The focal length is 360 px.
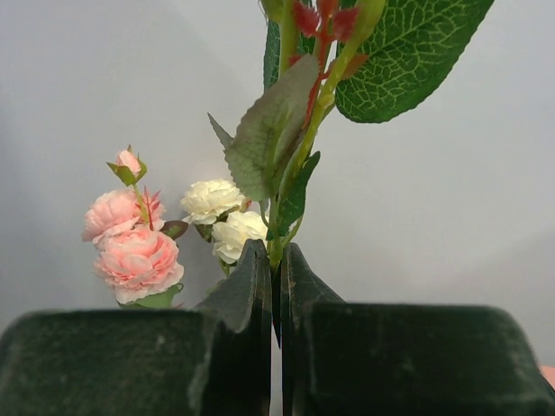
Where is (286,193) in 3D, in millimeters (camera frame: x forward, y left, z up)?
(111, -3, 5)

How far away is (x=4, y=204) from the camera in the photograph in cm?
45.2

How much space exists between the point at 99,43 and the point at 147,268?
0.254 metres

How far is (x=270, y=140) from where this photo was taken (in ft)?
0.308

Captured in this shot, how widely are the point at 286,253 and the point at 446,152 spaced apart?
37.2cm

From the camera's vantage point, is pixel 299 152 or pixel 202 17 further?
pixel 202 17

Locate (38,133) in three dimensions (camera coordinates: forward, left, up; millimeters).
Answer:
(416, 281, 88)

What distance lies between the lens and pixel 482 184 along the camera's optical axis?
0.445 m

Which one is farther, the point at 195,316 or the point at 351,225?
the point at 351,225

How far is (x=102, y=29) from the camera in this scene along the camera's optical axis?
373mm

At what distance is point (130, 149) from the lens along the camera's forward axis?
340mm

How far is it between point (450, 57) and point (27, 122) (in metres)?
0.470

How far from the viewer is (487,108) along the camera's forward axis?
40.7 centimetres

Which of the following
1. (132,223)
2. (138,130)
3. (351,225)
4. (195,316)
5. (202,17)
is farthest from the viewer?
(351,225)

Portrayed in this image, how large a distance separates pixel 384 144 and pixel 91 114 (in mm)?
345

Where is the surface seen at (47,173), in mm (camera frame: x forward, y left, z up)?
(436, 284, 43)

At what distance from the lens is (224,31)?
1.234 ft

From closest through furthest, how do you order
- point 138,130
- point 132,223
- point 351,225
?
point 132,223, point 138,130, point 351,225

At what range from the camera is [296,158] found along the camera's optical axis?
0.340ft

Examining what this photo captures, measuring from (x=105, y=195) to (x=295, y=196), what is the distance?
0.926 ft

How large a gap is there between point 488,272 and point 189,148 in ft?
1.474

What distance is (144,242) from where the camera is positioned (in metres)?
0.311

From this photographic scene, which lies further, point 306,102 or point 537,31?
point 537,31
